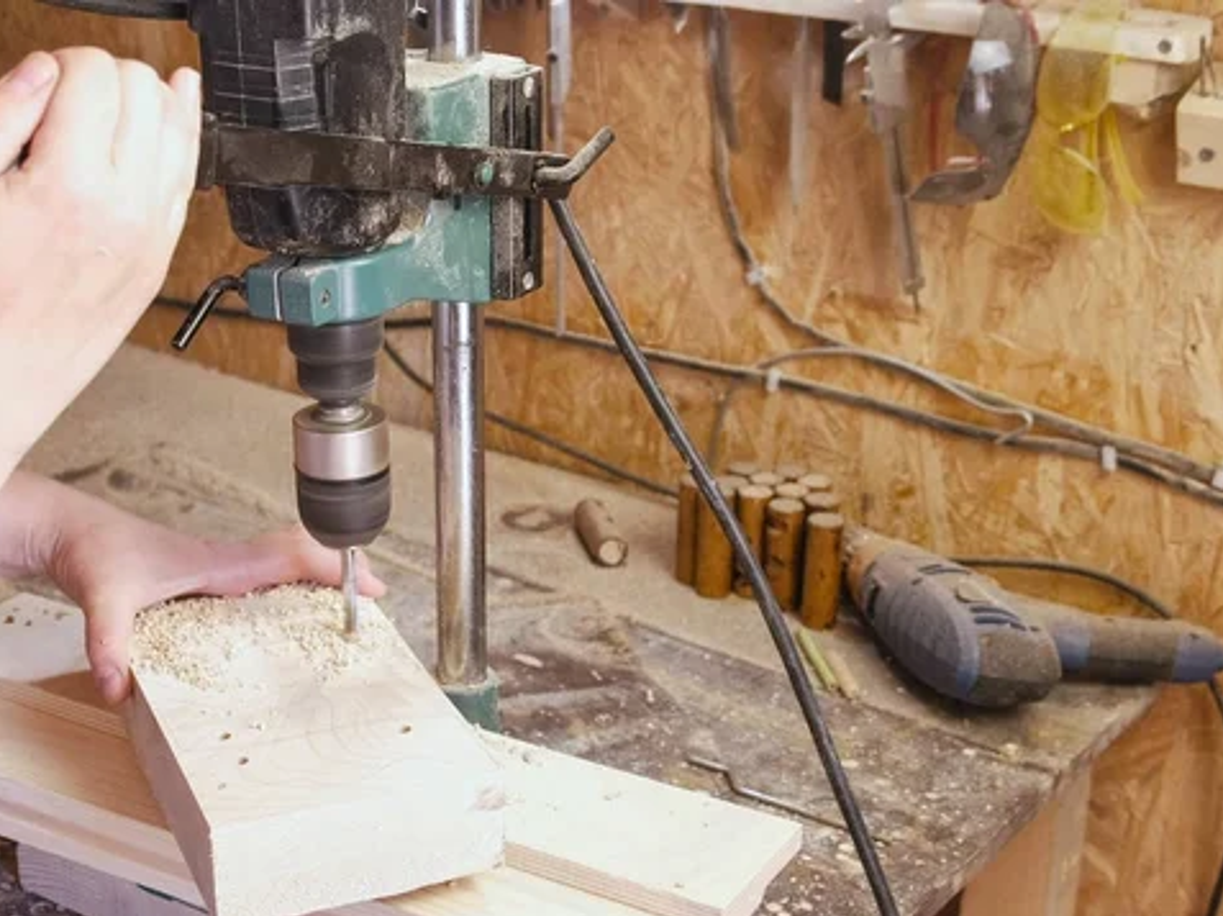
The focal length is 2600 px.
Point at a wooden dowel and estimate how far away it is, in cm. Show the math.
Location: (714, 550)
Edge pixels: (711, 596), (721, 478)
Size in pixels = sqrt((721 - 711)^2 + (596 - 478)^2) = 118 px
True size ≈ 8.2 cm
Depth = focal length * true size / size in pixels = 2600 * 8.2 / 118 = 180.7 cm
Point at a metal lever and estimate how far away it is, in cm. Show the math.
Location: (388, 162)
Edge pixels: (203, 152), (583, 173)
Size in pixels = sqrt((583 - 203)^2 + (173 - 152)^2) = 381 px
True size ≈ 18.2 cm
Depth = focal length * true size / size in pixels = 2600 * 18.2 / 381 = 124.2 cm
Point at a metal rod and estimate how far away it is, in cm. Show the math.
Location: (457, 493)
Edge pixels: (457, 304), (462, 683)
Size in pixels = sqrt((462 - 457)^2 + (683 - 304)^2) = 379 px
True size ≈ 21.3 cm
Depth = focal length * true size / size in pixels = 2600 * 21.3 / 379 = 146.1 cm
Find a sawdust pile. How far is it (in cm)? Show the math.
Location: (255, 627)
Edge pixels: (134, 642), (391, 627)
Size in pixels = sqrt((391 - 134)^2 + (642 - 627)^2) = 257 px
True size ≈ 13.9 cm
Depth = focal length * true size / size in pixels = 2600 * 13.9 / 257 = 140.6 cm
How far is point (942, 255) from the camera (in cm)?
179.9
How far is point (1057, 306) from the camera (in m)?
1.762
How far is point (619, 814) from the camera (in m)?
1.351
